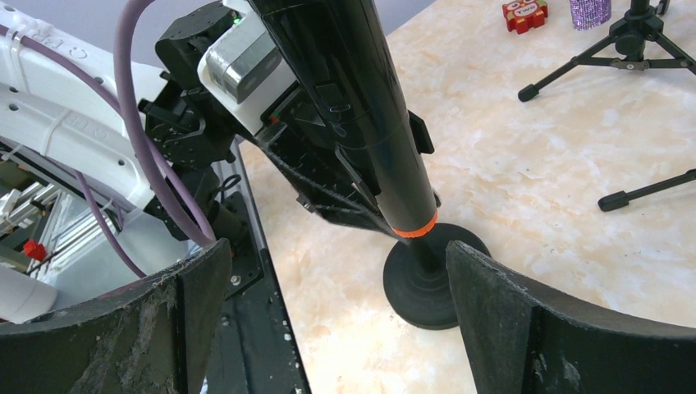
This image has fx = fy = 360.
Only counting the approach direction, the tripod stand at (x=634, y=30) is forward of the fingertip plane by 27 centimeters.
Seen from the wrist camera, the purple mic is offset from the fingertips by 27 centimeters to the right.
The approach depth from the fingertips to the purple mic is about 32 centimeters.
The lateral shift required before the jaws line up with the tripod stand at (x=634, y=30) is 28 centimeters to the right.
